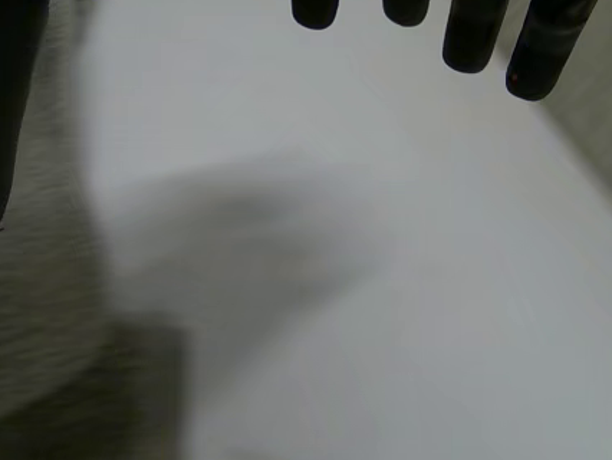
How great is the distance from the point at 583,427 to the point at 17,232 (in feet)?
1.08

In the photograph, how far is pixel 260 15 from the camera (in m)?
0.38

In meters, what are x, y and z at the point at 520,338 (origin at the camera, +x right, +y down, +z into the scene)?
(0.133, 0.067, 0.354)

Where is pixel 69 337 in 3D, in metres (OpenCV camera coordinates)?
(-0.084, 0.038, 0.199)

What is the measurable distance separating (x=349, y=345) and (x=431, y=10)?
421 mm

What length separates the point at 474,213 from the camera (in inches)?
15.81

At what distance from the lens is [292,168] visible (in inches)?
12.32

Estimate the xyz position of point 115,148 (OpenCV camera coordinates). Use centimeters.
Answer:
(-8.6, -3.6, 25.2)

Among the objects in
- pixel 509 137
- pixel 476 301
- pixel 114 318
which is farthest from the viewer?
pixel 509 137

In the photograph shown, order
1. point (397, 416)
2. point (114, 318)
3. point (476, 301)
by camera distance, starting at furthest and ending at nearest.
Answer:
1. point (476, 301)
2. point (397, 416)
3. point (114, 318)

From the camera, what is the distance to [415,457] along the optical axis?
258mm

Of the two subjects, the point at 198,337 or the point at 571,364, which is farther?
the point at 571,364

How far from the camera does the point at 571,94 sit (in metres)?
0.59

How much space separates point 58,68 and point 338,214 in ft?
0.52

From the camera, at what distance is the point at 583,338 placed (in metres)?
0.40

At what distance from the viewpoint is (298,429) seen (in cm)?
23.2

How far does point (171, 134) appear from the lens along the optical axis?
276 millimetres

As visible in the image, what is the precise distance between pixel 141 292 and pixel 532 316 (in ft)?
0.86

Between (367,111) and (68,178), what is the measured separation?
0.22 metres

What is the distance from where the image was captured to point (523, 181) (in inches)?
18.86

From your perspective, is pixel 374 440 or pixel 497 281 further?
pixel 497 281

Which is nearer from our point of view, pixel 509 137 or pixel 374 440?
pixel 374 440
